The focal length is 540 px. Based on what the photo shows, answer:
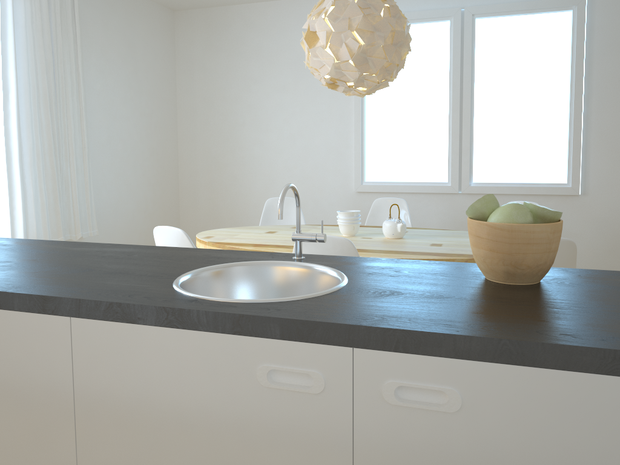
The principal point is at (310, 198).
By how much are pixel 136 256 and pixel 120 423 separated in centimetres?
56

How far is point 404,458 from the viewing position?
91 centimetres

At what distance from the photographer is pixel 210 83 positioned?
5.37 meters

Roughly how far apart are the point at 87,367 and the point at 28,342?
0.51 feet

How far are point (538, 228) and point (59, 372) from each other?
3.47 ft

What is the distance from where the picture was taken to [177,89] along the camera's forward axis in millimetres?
5495

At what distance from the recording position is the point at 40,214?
3.72 metres

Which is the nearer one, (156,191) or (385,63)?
(385,63)

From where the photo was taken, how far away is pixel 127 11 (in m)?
4.73

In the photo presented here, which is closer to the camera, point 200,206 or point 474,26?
point 474,26

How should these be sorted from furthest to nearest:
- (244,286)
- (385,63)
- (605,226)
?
1. (605,226)
2. (385,63)
3. (244,286)

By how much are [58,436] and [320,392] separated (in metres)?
0.61

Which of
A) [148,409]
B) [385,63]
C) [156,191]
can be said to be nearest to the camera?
[148,409]

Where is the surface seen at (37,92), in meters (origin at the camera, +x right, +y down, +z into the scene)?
(-1.88, -0.73, 3.69)

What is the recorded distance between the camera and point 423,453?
897 mm

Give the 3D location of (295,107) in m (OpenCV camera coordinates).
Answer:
(-0.14, -0.87, 5.11)

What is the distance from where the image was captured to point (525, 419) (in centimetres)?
84

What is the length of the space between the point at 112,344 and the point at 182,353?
0.16 m

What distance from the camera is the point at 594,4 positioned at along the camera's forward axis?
168 inches

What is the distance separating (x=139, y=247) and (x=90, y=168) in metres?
2.82

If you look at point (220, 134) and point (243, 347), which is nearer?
point (243, 347)

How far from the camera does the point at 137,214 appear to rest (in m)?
4.92

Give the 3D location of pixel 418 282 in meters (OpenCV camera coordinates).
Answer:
(0.25, 0.19, 1.22)
